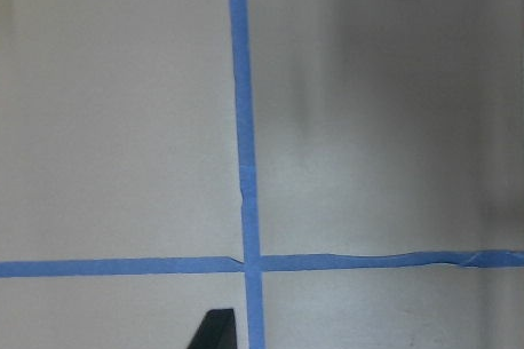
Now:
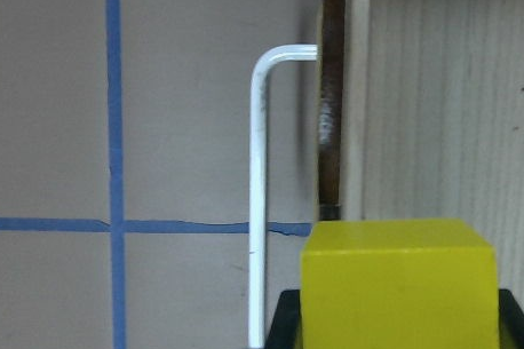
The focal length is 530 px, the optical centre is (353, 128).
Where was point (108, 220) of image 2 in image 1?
[241, 257]
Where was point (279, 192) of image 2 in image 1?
[454, 211]
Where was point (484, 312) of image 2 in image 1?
out of view
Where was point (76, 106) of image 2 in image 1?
[197, 116]
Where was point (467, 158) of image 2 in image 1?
out of view
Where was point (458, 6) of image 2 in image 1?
out of view
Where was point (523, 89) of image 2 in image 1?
out of view
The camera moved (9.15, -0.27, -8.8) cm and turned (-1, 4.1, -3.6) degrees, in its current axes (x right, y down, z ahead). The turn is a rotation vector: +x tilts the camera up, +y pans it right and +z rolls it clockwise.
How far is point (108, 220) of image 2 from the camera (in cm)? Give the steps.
Match in image 1: (241, 257)
Lens distortion: small
With the camera's turn undone = (241, 257) rotated by (1, -4.1, 3.6) degrees = (193, 241)
Disparity in x = 193 - 108 = 85 px
Pixels from centre = 193 - 353 = -160 px
Depth = (focal length × move right - pixels from centre × move ahead) / disparity = (530 × 9.15 - (-160) × (-8.8)) / 85 = (4849.5 - 1408) / 85 = 3441.5 / 85 = 40.5 cm
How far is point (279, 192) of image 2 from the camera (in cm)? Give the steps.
Match in image 1: (454, 211)
Lens distortion: small
With the camera's turn undone = (454, 211) rotated by (1, -4.1, 3.6) degrees = (410, 206)
Disparity in x = 410 - 279 = 131 px
Pixels from centre = 410 - 353 = 57 px
Depth = (focal length × move right - pixels from centre × move ahead) / disparity = (530 × 9.15 - 57 × (-8.8)) / 131 = (4849.5 - (-501.6)) / 131 = 5351.1 / 131 = 40.8 cm
